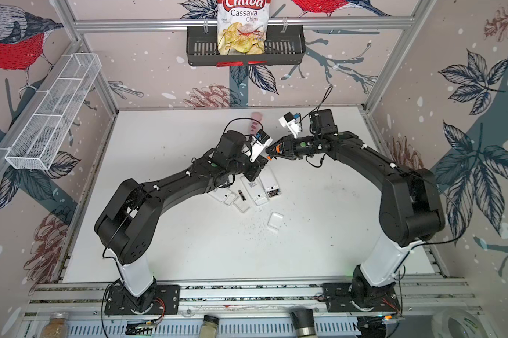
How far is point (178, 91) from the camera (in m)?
1.217
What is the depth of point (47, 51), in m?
0.841
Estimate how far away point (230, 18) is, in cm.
86.1
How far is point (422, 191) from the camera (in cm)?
49.5
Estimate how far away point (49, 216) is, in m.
0.839
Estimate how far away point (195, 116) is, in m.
1.262
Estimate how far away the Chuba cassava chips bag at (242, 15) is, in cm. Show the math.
Actual size ≈ 16.9 cm
Opposite edges: (217, 14), (268, 16)
Size in the image = sqrt((268 - 217)^2 + (16 - 14)^2) = 51 px
Focal length ≈ 270 px
Distance = focal length * actual size / size in the image = 270 * 16.9 / 51 = 89.5 cm
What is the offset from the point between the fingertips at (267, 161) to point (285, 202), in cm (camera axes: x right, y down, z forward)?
7.6, 15.1, 7.1
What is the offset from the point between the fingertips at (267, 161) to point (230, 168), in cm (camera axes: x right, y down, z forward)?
-12.1, 0.3, -13.9
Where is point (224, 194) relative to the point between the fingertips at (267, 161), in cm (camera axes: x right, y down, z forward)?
-14.0, 12.5, 8.2
